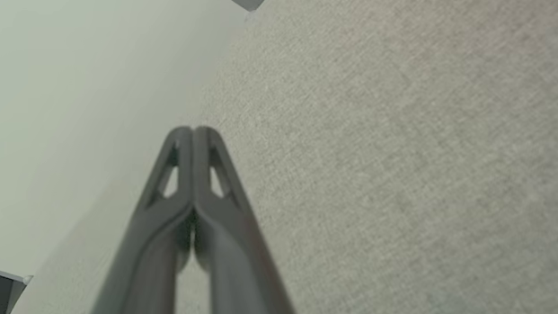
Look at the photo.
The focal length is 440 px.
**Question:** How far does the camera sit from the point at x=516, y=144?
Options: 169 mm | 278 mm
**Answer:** 169 mm

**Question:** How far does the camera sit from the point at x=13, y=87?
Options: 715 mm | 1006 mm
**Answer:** 715 mm

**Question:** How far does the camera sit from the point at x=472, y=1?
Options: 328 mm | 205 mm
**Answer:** 205 mm

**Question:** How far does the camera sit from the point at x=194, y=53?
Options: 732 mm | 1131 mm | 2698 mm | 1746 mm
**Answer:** 732 mm

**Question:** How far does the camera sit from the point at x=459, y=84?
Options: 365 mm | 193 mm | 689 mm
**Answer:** 193 mm

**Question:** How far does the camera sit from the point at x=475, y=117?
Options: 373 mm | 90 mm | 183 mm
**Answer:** 183 mm

